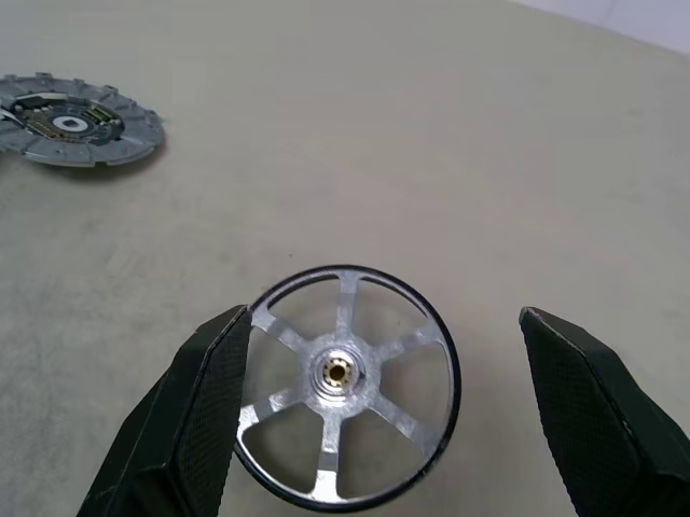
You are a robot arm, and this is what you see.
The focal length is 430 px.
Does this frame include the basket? no
